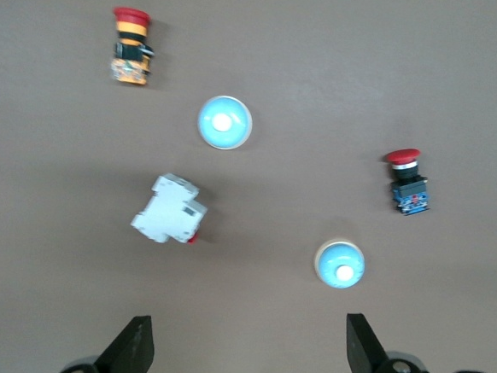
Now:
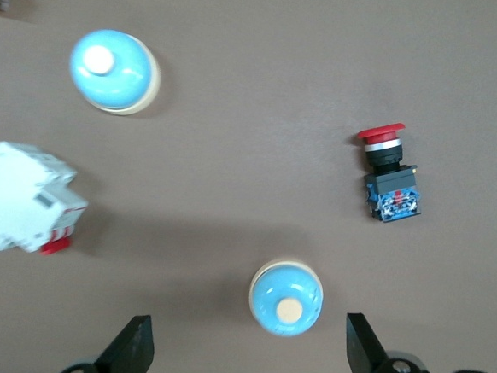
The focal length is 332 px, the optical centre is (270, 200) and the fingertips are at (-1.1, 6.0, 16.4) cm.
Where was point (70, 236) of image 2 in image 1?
[198, 230]
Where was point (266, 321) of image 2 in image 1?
[329, 279]
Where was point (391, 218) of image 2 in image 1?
[409, 212]
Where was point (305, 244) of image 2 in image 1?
[350, 229]
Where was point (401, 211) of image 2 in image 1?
[416, 208]
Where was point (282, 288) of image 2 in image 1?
[339, 259]
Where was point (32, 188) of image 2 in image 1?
[180, 203]
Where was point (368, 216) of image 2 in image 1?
[393, 209]
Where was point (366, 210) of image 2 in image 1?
[392, 205]
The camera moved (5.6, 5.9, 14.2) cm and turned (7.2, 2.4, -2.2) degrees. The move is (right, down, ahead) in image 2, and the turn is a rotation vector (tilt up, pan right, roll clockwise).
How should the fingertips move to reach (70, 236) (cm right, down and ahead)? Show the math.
Match in image 1: (198, 230)
Lens distortion: small
Corrected for the turn = (198, 230) rotated by (-7.2, -2.4, 2.2) degrees = (180, 270)
Shift in x = 180 − 70 = 110 px
Pixels from centre = 180 − 270 = -90 px
Depth = (focal length × move right − pixels from centre × move ahead) / shift = (332 × 5.6 − (-90) × 14.2) / 110 = (1859.2 − (-1278)) / 110 = 3137.2 / 110 = 28.5 cm
Right of the camera ≈ -17.4 cm
Down from the camera ≈ 3.2 cm
From the fingertips = (right, down, depth) − fingertips = (-17.4, 3.2, 28.5) − (-1.1, 6.0, 16.4) = (-16.3, -2.8, 12.1) cm
Between the fingers? no
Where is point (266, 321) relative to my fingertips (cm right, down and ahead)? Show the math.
Match in image 1: (329, 279)
Lens distortion: small
Corrected for the turn = (329, 279) rotated by (-7.2, -2.4, 2.2) degrees = (313, 326)
Shift in x = 313 − 266 = 47 px
Pixels from centre = 313 − 270 = 43 px
Depth = (focal length × move right − pixels from centre × move ahead) / shift = (332 × 5.6 − 43 × 14.2) / 47 = (1859.2 − 610.6) / 47 = 1248.6 / 47 = 26.6 cm
Right of the camera = (x − centre x) × depth / focal length = (266 − 270) × 26.6 / 332 = -0.3 cm
Down from the camera = (y − centre y) × depth / focal length = (321 − 200) × 26.6 / 332 = 9.7 cm
From the fingertips = (right, down, depth) − fingertips = (-0.3, 9.7, 26.6) − (-1.1, 6.0, 16.4) = (0.8, 3.7, 10.2) cm
Between the fingers? no
